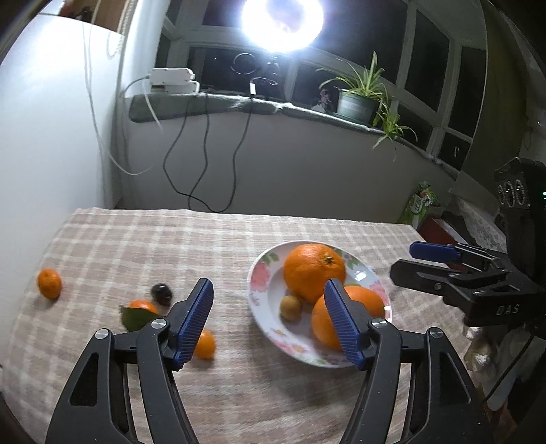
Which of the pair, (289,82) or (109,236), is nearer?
(109,236)

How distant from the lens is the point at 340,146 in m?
0.624

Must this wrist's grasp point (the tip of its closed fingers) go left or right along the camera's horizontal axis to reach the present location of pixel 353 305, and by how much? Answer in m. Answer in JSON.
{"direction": "right", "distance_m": 0.039}

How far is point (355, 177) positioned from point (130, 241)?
0.718 meters

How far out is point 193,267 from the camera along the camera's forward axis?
0.842 feet

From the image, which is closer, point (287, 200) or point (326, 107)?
point (287, 200)

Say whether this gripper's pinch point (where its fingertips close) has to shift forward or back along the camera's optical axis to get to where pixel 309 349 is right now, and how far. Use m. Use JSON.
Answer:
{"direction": "forward", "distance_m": 0.045}

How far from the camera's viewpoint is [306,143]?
0.598m

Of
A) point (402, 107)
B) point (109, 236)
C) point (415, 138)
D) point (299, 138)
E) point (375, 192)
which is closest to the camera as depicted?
point (109, 236)

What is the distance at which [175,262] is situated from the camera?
0.843ft

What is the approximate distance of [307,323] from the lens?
0.215 metres

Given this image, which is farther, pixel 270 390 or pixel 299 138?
pixel 299 138

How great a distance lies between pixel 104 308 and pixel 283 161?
0.584m

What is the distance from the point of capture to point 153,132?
0.472 meters

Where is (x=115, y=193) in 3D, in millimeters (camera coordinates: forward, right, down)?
(517, -474, -103)

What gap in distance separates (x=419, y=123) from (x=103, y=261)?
223.4 cm

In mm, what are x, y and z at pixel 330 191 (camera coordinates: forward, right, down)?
(721, 220, -128)

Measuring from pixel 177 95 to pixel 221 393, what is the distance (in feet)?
2.025

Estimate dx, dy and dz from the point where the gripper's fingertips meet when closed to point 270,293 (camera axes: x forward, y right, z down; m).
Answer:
(0.099, 0.002, 0.040)

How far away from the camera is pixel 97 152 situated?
1.210ft

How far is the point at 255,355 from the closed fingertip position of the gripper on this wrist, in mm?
104

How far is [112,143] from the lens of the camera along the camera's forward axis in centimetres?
43.8

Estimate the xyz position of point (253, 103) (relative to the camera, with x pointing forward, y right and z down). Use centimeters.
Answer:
(49.8, -4.2, -33.5)

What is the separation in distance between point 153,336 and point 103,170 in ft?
1.874

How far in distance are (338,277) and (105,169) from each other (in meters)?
0.604

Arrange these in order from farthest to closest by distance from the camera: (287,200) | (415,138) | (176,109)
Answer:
(415,138), (287,200), (176,109)

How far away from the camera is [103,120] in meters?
0.358
